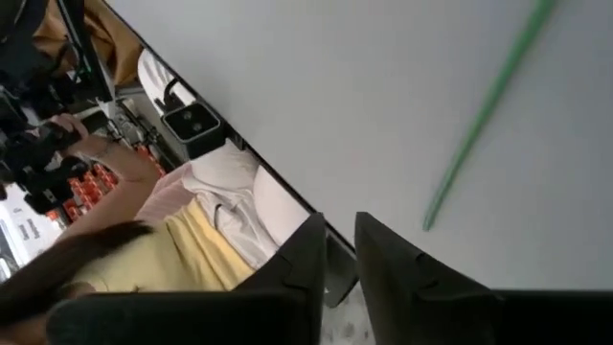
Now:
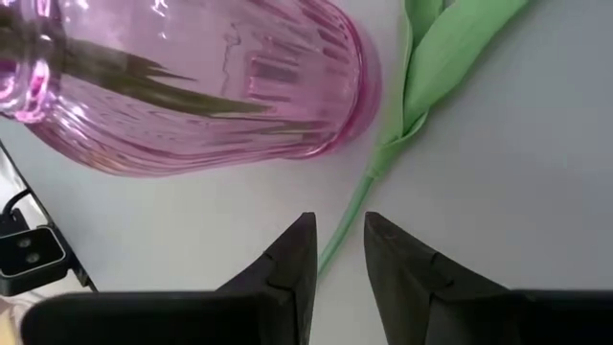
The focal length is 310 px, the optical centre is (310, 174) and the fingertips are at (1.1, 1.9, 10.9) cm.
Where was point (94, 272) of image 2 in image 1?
[247, 134]
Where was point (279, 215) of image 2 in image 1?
out of view
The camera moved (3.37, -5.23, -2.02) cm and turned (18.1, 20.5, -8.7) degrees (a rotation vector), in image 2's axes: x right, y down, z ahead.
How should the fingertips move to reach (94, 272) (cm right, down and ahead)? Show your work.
In image 1: (247, 134)
Lens distortion: small
With the camera's turn undone = (247, 134) rotated by (-18.1, -20.5, 8.7) degrees = (116, 215)
Shift in y = 215 - 272 = -57 px
Pixels from centre = 215 - 174 = 41 px
Depth = (focal length × move down - pixels from centre × move ahead) / shift = (310 × (-5.23) - 41 × (-2.02)) / (-57) = (-1621.3 - (-82.82)) / (-57) = -1538.48 / (-57) = 27.0 cm
Right of the camera ≈ -19.1 cm
Down from the camera ≈ 8.6 cm
Offset = (right, down, depth) - fingertips = (-19.1, 8.6, 27.0) - (1.1, 1.9, 10.9) = (-20.2, 6.7, 16.1) cm
Would the fingertips close on that exact spot? no
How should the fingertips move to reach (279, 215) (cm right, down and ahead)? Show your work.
In image 1: out of view, so can't triangulate
Depth by eye ≈ 15.7 cm
Right of the camera = (x - centre x) × depth / focal length = (279 - 310) × 15.7 / 310 = -1.6 cm
Down from the camera = (y - centre y) × depth / focal length = (215 - 174) × 15.7 / 310 = 2.1 cm
Offset = (right, down, depth) - fingertips = (-1.6, 2.1, 15.7) - (1.1, 1.9, 10.9) = (-2.7, 0.2, 4.8) cm
Would the fingertips close on that exact spot? no
